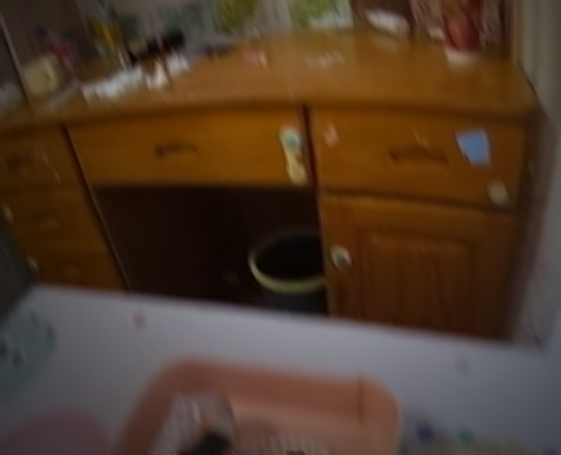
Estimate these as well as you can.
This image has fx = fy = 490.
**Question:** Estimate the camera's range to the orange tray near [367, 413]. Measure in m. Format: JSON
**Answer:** {"estimate_m": 0.315}

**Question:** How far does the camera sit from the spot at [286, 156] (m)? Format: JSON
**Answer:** {"estimate_m": 0.804}

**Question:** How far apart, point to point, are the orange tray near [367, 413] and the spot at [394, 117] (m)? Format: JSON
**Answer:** {"estimate_m": 0.500}

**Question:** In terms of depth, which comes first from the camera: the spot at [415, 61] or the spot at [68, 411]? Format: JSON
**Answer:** {"estimate": "spot at [68, 411]"}

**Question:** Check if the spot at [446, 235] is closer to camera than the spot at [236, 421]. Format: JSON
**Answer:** {"estimate": false}

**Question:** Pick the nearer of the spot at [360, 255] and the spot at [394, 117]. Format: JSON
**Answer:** {"estimate": "spot at [394, 117]"}

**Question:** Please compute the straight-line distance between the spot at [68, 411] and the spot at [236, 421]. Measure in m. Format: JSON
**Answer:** {"estimate_m": 0.151}

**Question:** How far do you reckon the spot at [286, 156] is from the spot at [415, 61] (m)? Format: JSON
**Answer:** {"estimate_m": 0.298}

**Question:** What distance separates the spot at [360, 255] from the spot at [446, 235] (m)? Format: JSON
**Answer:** {"estimate_m": 0.162}

